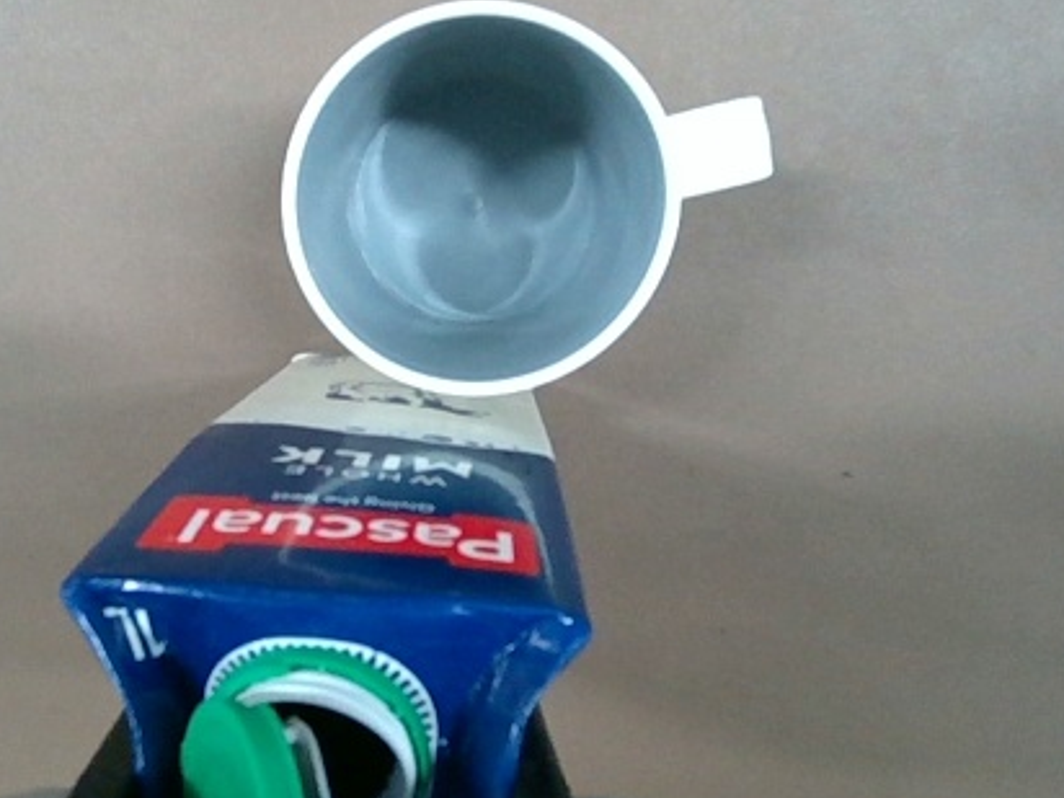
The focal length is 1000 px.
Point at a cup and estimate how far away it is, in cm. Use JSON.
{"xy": [489, 174], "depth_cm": 29.5}
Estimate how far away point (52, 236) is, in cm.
31.1
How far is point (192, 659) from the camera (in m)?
0.132
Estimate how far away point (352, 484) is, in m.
0.173
